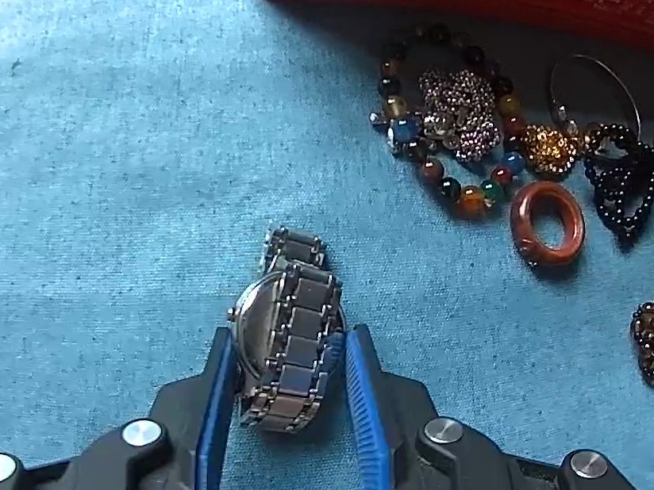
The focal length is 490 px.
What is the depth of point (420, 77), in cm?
16.2
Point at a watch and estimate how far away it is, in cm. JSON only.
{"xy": [288, 317], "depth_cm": 11.6}
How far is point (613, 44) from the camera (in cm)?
18.5
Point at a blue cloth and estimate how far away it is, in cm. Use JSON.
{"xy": [36, 131], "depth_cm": 14.2}
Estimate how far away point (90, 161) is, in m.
0.142
